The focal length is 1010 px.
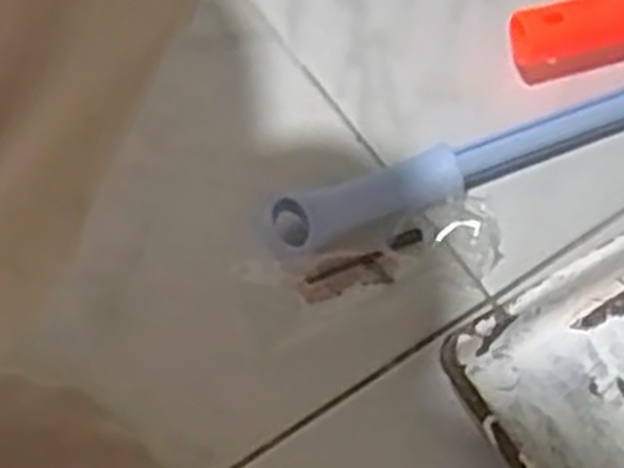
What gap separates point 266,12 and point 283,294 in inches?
7.61

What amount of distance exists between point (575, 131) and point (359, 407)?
7.80 inches

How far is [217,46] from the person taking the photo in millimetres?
619

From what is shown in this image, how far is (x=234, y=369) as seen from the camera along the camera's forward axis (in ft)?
1.732

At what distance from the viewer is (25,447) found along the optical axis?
0.482 m

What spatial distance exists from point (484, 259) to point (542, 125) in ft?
0.266

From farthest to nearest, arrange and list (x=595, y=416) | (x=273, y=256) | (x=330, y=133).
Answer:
(x=330, y=133) > (x=273, y=256) > (x=595, y=416)

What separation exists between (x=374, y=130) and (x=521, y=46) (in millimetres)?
96

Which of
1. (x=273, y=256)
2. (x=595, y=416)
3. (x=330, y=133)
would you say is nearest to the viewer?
(x=595, y=416)

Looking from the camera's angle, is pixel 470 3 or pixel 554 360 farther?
pixel 470 3

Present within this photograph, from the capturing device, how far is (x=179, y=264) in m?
0.554

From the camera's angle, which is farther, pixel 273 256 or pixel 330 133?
pixel 330 133

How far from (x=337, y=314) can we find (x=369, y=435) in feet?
0.224

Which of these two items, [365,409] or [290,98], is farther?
[290,98]

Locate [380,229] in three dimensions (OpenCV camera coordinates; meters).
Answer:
(0.038, -0.002, 0.551)

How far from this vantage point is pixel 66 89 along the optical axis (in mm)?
230

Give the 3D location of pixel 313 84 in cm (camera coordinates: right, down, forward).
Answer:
(0.2, -8.7, 60.5)

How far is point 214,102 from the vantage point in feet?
1.967

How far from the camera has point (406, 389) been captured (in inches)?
20.04

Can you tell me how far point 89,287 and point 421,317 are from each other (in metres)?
0.177

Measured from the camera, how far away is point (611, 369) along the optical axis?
0.486 meters

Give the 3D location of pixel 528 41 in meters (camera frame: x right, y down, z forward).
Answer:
(0.123, -0.109, 0.577)

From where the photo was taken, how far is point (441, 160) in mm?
546
